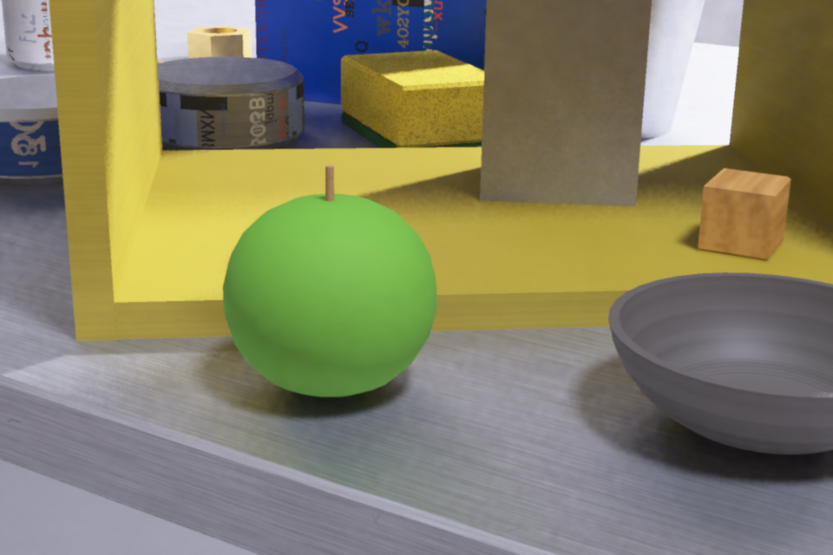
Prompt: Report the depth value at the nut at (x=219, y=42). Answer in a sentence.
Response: The range from the camera to the nut at (x=219, y=42) is 85.7 centimeters.

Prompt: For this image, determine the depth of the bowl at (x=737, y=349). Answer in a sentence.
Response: In this image, the depth of the bowl at (x=737, y=349) is roughly 39.6 centimeters.

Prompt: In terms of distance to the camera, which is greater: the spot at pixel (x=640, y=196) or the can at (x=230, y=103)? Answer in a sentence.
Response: Of the spot at pixel (x=640, y=196) and the can at (x=230, y=103), the one sitting further away is the can at (x=230, y=103).

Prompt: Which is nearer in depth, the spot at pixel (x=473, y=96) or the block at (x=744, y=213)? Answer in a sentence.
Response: Of the spot at pixel (x=473, y=96) and the block at (x=744, y=213), the shallower in depth is the block at (x=744, y=213).

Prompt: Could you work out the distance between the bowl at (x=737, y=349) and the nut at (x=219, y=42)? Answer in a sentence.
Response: The Euclidean distance from the bowl at (x=737, y=349) to the nut at (x=219, y=42) measures 54.5 centimeters.

